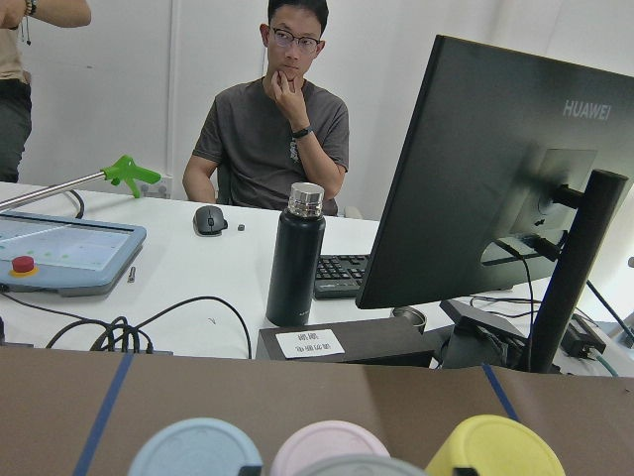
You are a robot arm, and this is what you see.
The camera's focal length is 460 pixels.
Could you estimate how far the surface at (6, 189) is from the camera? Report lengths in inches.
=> 40.4 inches.
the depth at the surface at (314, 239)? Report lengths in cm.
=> 67.0 centimetres.
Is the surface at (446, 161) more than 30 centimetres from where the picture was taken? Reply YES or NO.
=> YES.
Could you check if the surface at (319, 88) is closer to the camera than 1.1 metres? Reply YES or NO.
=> NO.
